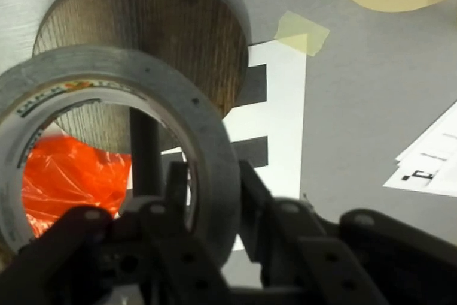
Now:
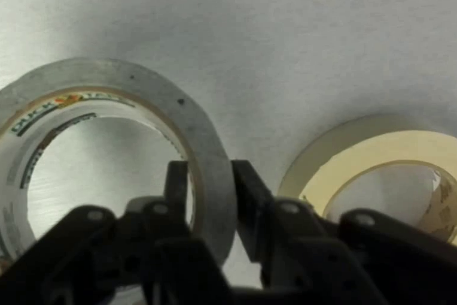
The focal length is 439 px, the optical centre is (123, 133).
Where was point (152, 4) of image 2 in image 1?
out of view
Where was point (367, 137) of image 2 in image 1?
out of view
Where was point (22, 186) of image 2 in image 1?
moved
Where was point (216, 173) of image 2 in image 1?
moved
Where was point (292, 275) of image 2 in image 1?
on the gripper
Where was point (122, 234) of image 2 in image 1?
on the gripper
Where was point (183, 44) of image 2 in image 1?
out of view
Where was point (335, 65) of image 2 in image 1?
out of view
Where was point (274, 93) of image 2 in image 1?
out of view
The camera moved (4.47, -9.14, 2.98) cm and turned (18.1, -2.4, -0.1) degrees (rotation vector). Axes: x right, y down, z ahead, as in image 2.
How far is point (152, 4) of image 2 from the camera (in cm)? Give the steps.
Match in image 1: out of view, so can't triangulate
Depth ≈ 23.5 cm
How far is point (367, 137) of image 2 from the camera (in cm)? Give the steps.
Match in image 1: out of view, so can't triangulate
Depth ≈ 23.6 cm
